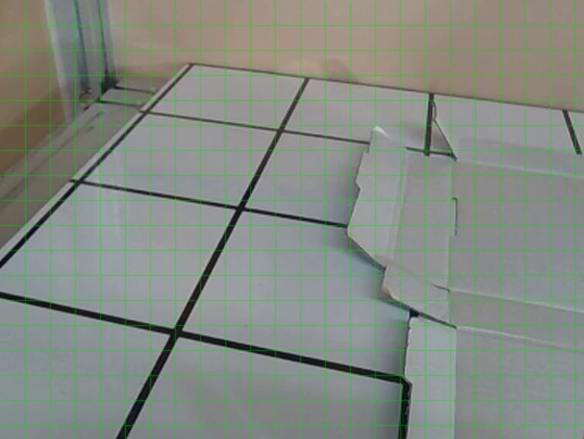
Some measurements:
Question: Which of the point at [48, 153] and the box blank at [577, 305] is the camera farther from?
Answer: point at [48, 153]

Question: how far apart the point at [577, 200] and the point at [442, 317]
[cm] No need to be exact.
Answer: 15

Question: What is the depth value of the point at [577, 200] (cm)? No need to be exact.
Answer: 37

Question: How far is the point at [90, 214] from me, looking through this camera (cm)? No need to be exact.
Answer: 33

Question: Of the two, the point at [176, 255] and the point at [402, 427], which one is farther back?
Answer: point at [176, 255]

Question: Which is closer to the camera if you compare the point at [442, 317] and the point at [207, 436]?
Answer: point at [207, 436]

